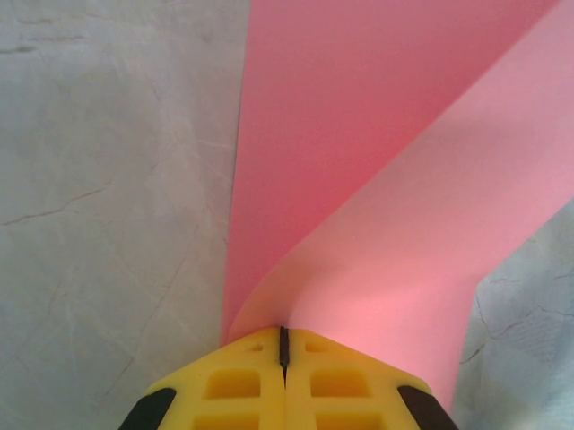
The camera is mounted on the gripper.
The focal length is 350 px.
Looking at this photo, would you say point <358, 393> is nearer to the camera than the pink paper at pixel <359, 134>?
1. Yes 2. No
1.

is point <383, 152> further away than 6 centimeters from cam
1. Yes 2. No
1.

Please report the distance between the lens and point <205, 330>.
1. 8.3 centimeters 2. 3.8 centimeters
1.

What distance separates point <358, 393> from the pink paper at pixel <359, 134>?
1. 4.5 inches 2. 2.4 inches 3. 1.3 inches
2.

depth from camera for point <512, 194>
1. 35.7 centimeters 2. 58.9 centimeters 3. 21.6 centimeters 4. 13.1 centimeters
4.

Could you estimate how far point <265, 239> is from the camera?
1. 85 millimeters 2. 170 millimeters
1.

